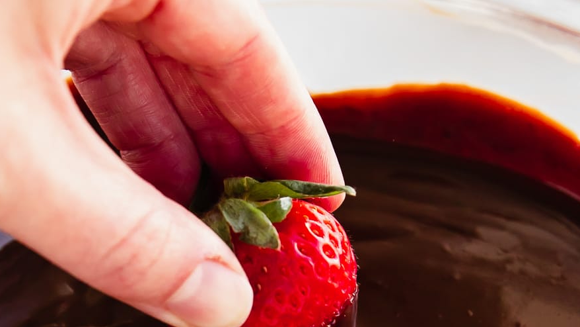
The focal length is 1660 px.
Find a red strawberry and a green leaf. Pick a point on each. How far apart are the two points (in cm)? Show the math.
Red strawberry: at (281, 265), depth ≈ 31.7 cm
Green leaf: at (294, 189), depth ≈ 32.4 cm
Offset in the image plane ≈ 1.5 cm
Depth offset = 32.4 - 31.7 = 0.7 cm
Distance = √(offset in the image plane² + depth offset²) = √(1.5² + 0.7²) = 1.7 cm
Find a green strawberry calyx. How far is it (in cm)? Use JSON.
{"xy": [262, 207], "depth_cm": 31.8}
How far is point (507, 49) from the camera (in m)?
0.43
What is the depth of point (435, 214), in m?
0.39
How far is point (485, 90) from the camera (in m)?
0.41
